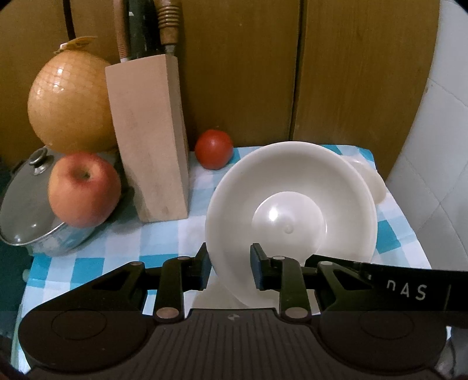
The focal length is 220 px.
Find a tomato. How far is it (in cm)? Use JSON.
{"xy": [213, 147], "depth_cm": 34.5}
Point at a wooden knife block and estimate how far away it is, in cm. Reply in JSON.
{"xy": [143, 89], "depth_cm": 19.6}
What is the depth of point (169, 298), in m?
0.069
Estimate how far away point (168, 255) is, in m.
0.267
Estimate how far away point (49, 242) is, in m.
0.201
